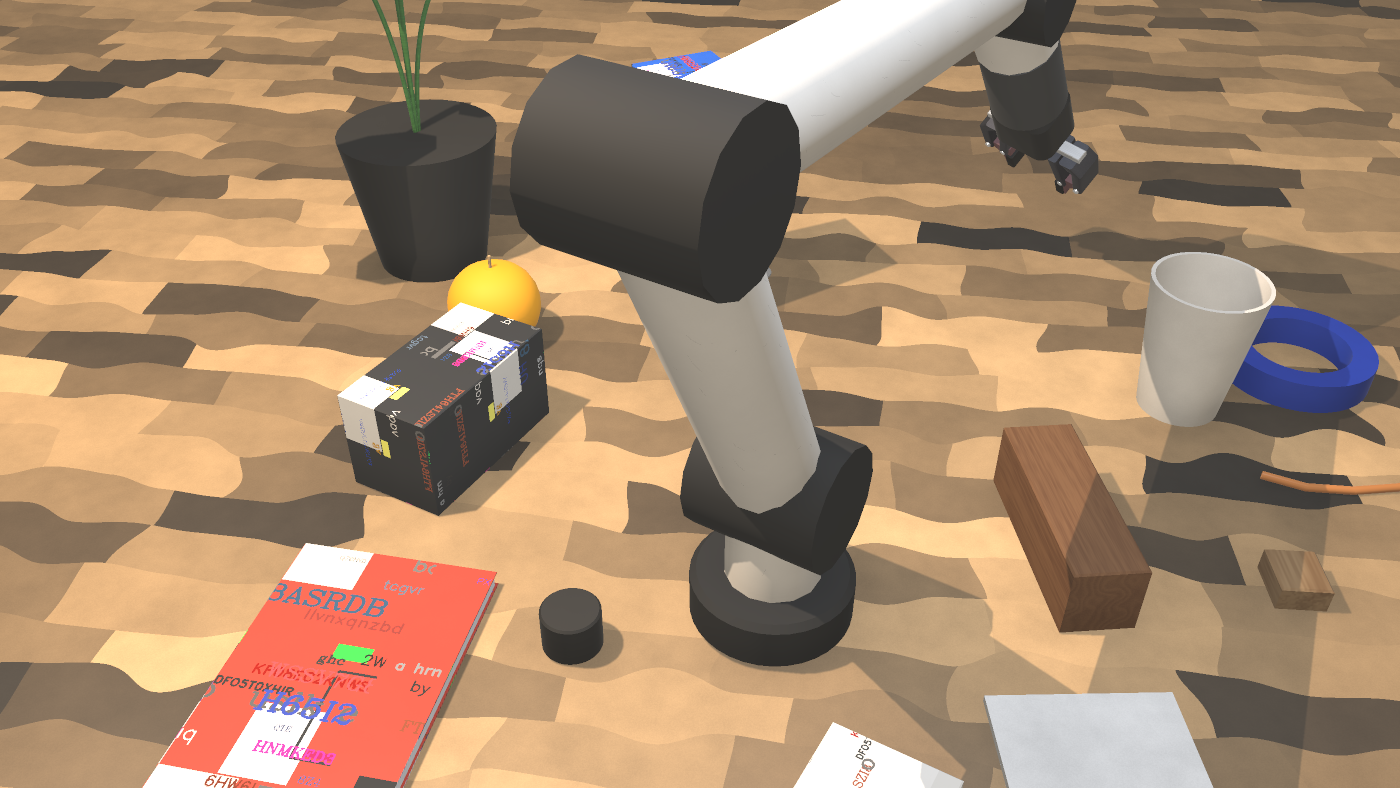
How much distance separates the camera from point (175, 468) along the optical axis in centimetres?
84.8

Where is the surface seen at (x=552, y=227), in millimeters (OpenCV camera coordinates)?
(-56, -63, 453)

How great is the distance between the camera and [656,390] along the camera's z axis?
92.5cm

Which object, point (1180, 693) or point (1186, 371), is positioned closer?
point (1180, 693)

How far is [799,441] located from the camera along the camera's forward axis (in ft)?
1.991

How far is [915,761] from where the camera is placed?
2.021ft

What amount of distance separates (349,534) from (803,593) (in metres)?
0.307

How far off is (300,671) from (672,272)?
392 mm

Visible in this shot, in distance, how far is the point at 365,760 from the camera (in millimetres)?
640

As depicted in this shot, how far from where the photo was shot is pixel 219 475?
84.2 cm

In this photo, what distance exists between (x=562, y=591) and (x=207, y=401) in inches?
14.51

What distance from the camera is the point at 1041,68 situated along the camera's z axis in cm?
82.5

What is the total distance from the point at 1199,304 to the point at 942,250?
259mm

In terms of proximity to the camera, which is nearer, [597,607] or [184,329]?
[597,607]

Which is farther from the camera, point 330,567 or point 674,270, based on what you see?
point 330,567

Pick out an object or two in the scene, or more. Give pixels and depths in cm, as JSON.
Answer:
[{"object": "block", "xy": [1070, 529], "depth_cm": 73.0}]

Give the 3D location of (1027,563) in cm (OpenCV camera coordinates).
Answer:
(21.1, 10.9, 77.6)

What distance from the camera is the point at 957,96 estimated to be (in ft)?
4.544
